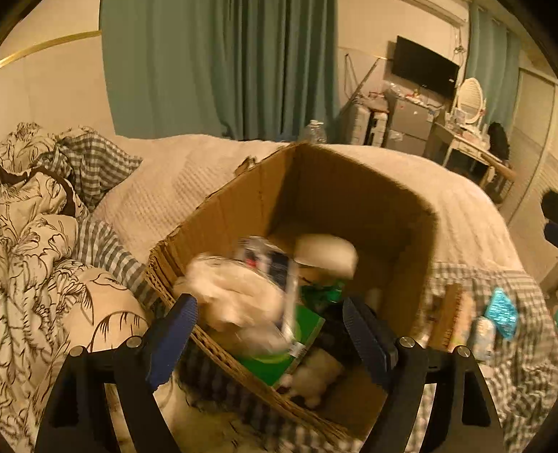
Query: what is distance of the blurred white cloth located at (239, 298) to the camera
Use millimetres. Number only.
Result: 167
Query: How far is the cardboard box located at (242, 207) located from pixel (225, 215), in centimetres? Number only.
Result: 3.0
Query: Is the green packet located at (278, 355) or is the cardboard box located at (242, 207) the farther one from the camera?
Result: cardboard box
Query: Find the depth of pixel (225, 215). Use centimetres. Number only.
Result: 24.5
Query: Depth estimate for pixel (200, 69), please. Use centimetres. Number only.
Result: 112.4
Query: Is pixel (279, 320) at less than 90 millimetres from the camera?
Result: nope
